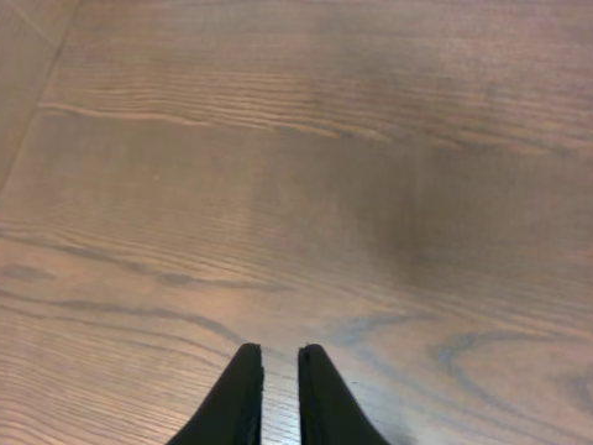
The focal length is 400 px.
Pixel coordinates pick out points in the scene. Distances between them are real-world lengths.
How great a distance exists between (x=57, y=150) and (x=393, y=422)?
533 millimetres

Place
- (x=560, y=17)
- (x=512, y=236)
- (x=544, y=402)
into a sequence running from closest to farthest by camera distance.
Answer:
(x=544, y=402), (x=512, y=236), (x=560, y=17)

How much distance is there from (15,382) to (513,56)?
2.240 ft

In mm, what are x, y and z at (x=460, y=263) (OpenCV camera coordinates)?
(160, 40, 398)

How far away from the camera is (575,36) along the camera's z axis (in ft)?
1.45

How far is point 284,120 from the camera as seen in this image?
48.3 cm

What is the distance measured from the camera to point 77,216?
50.1cm

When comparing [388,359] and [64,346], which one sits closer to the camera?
[388,359]

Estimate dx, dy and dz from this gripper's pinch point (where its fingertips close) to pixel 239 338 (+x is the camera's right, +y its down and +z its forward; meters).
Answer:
(-0.057, 0.087, 0.324)

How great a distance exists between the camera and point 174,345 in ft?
1.41

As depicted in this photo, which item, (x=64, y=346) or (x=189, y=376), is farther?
(x=64, y=346)

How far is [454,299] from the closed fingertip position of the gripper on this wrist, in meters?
0.34

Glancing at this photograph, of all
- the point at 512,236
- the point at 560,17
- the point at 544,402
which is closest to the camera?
the point at 544,402

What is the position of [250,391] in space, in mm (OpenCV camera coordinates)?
(-8, 30, 71)

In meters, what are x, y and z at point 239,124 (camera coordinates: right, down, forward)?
(-0.071, -0.121, 0.493)

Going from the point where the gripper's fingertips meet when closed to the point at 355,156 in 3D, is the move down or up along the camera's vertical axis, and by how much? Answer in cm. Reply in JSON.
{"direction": "up", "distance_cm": 10.8}

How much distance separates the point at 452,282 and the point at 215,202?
10.65 inches

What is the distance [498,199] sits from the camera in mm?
408

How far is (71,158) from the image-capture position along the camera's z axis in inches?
20.87

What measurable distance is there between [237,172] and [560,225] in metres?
0.34

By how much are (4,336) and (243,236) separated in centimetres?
32.5

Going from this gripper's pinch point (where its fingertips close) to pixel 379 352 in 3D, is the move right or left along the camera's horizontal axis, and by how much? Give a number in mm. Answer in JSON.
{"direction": "right", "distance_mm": 84}

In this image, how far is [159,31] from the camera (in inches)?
22.25

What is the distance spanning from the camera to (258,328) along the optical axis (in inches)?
16.47

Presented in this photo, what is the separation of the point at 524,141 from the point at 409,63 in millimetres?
155

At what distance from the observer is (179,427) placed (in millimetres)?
406

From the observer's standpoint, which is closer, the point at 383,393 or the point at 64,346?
the point at 383,393
